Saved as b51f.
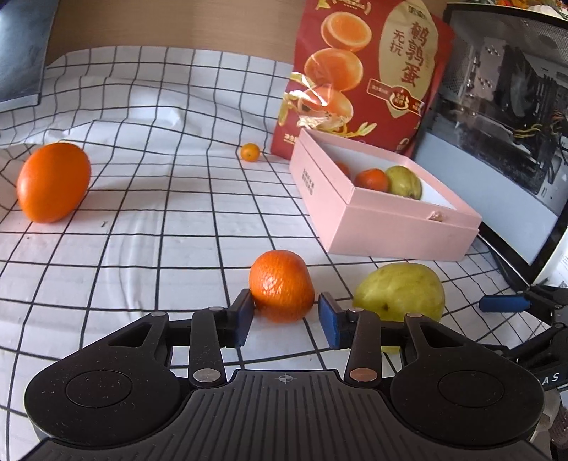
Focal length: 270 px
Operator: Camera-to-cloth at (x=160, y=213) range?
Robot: 23.2 cm
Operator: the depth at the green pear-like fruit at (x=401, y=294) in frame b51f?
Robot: 14.1 cm
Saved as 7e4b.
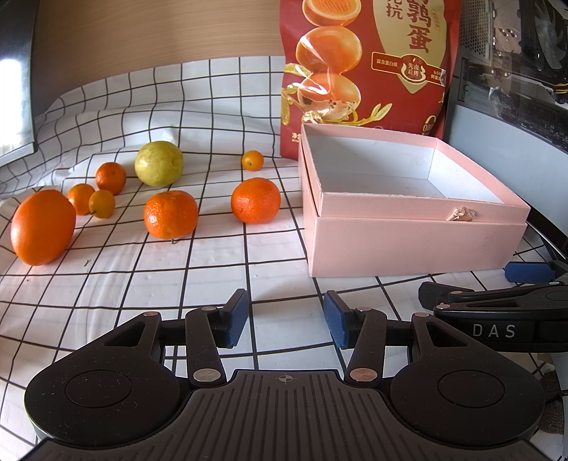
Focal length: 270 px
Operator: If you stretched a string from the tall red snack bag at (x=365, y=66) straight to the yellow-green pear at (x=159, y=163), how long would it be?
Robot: 29.0 cm
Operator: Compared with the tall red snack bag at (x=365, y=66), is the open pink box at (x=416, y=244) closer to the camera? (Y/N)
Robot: Y
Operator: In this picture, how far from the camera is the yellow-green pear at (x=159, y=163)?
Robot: 28.8 cm
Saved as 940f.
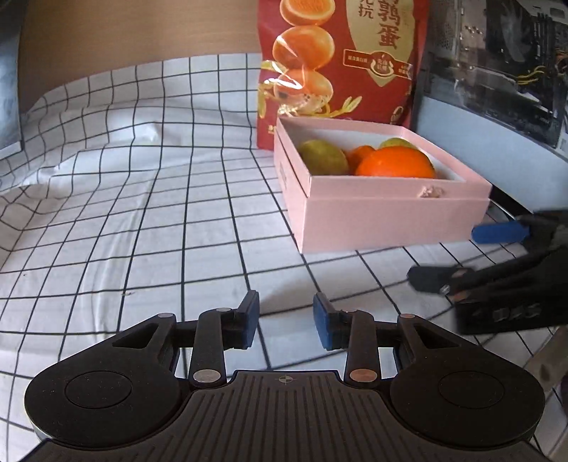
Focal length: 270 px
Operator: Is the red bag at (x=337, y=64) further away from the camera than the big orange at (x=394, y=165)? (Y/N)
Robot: Y
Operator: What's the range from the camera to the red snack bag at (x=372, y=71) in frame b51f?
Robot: 34.2 cm
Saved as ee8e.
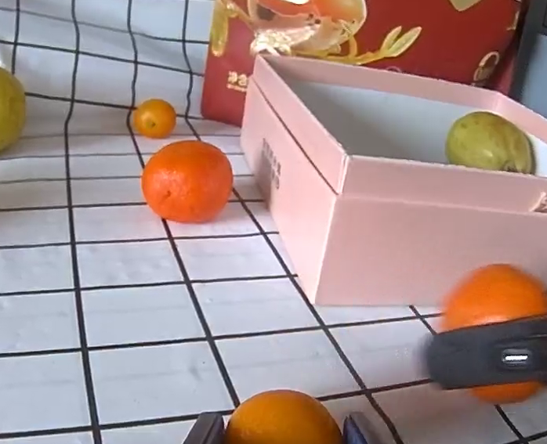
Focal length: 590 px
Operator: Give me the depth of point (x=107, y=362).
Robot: 19.8 cm
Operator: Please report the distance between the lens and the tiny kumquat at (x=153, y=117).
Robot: 40.2 cm
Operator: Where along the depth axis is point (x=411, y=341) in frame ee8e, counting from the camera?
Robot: 23.7 cm
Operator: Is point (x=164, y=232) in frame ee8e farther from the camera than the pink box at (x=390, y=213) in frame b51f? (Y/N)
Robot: Y
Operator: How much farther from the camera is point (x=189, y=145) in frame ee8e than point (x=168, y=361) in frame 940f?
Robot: 22.7 cm
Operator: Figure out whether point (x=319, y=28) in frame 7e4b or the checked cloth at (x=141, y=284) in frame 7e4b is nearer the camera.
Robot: the checked cloth at (x=141, y=284) in frame 7e4b
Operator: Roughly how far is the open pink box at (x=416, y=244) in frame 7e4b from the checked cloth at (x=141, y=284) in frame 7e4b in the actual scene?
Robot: 20.7 cm
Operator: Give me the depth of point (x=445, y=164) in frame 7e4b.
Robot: 30.1 cm
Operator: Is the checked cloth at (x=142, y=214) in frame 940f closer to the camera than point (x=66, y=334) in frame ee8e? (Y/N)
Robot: N
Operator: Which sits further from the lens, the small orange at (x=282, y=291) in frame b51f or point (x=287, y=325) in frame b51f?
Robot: point (x=287, y=325) in frame b51f
